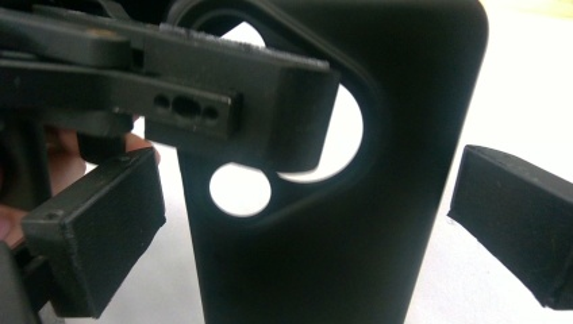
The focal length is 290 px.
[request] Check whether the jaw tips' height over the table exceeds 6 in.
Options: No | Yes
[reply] No
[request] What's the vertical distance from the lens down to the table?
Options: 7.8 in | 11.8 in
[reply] 7.8 in
